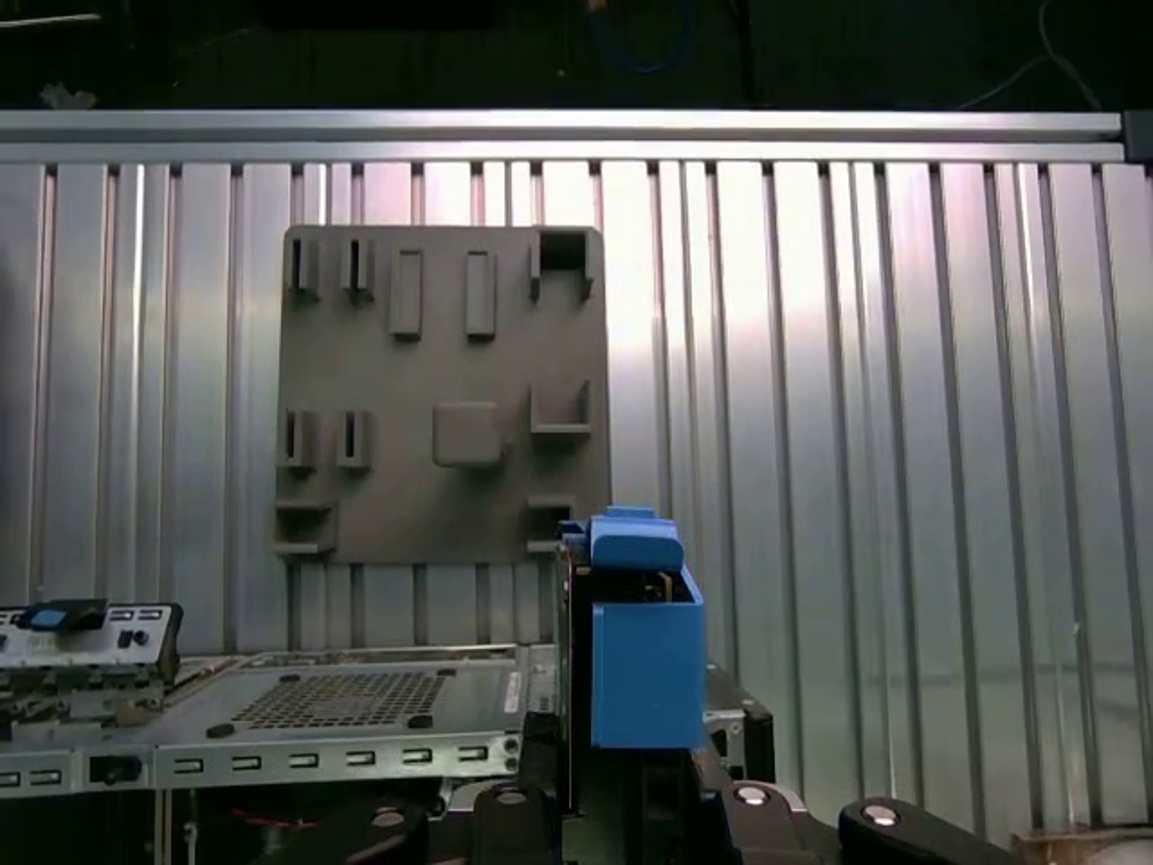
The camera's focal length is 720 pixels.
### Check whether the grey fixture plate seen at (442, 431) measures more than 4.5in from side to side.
Yes.

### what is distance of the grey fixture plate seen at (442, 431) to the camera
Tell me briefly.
Roughly 12.4in.

